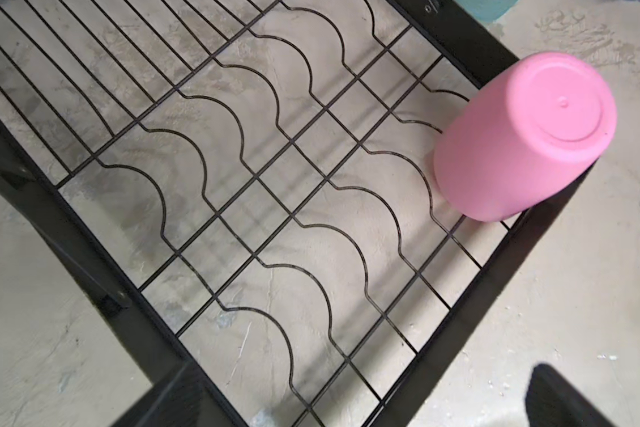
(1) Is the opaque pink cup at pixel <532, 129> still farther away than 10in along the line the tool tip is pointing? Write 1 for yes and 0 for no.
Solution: 0
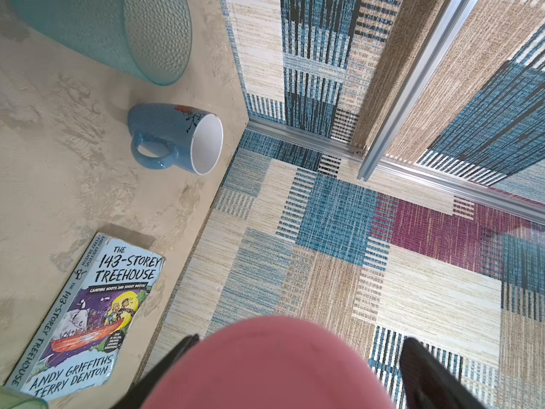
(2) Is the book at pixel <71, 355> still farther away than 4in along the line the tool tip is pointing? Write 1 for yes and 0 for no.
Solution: 1
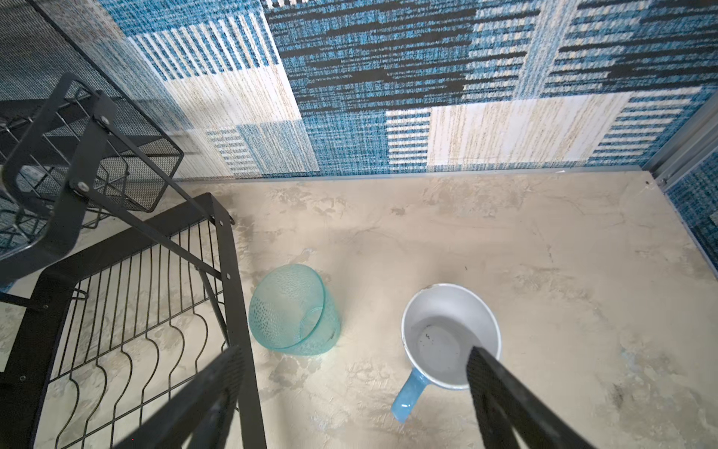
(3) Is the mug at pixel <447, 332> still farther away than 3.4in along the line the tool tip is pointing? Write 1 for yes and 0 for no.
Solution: 1
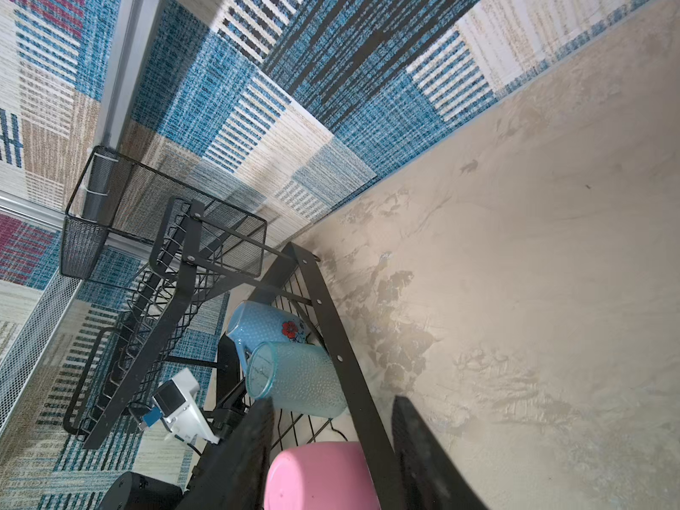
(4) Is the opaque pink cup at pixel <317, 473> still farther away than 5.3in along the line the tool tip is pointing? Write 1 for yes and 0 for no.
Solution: 0
